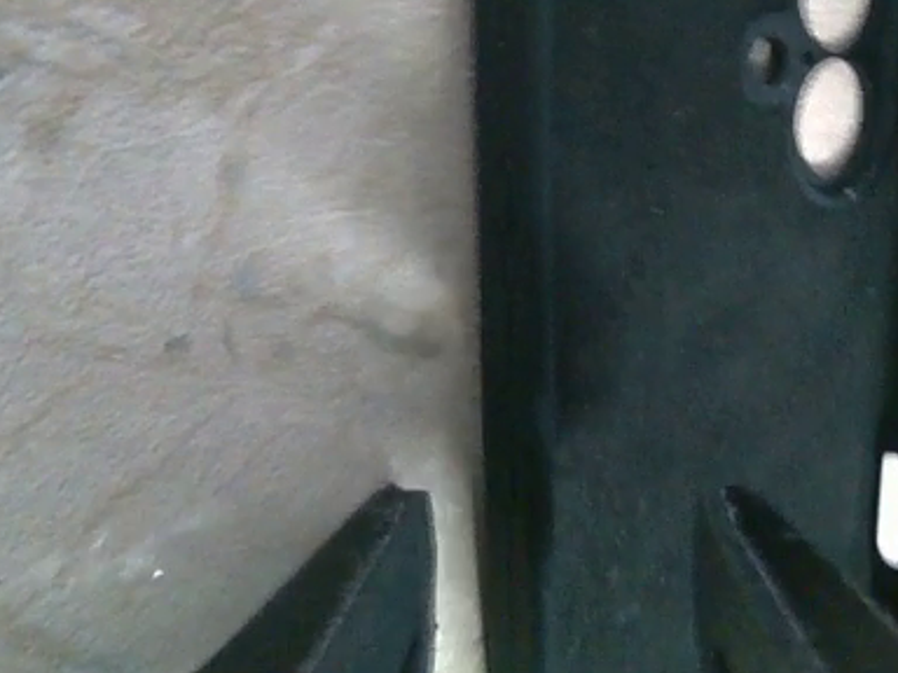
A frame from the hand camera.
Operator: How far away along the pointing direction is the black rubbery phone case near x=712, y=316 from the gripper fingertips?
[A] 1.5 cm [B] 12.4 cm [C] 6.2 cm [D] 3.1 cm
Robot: D
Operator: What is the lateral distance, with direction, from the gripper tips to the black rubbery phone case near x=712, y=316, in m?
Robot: 0.019 m right
